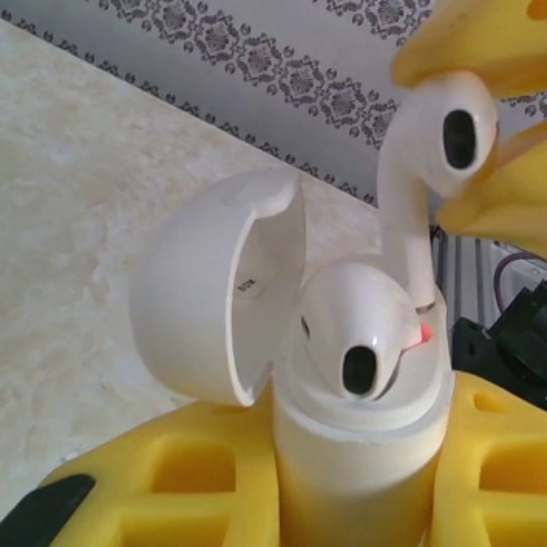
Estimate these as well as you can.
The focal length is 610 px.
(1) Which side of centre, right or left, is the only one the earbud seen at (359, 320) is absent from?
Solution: left
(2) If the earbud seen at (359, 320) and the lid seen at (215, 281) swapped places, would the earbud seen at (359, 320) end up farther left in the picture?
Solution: yes
